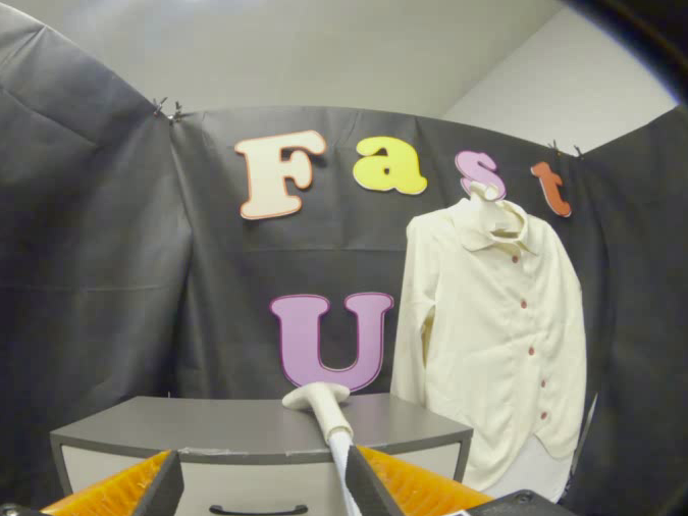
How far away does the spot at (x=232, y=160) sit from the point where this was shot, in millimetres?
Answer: about 933 millimetres
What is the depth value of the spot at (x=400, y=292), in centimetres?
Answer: about 90.6 centimetres
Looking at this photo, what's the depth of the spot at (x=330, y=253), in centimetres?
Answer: about 90.6 centimetres
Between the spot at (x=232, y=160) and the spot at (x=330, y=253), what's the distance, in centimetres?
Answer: about 43.5 centimetres
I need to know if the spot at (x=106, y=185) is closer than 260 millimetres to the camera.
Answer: no
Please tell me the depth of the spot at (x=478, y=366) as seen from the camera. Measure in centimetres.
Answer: about 50.7 centimetres
